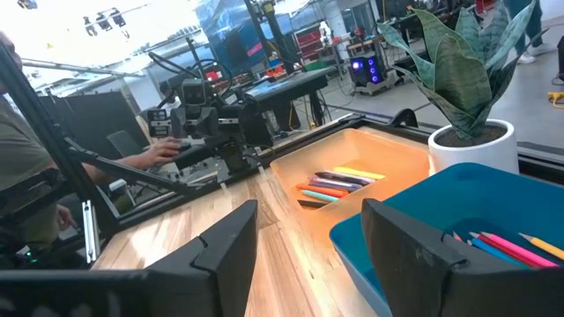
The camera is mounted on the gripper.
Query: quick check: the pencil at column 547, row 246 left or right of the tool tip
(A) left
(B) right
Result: B
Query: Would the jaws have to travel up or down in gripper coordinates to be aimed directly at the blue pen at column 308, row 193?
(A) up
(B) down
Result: B
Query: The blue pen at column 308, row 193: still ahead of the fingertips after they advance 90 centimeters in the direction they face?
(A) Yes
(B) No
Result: B
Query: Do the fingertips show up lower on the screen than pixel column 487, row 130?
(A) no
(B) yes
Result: B
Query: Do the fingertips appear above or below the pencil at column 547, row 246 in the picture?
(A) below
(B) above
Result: B
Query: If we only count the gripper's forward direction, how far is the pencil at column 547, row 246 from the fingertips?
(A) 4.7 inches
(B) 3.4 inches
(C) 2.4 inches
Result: A
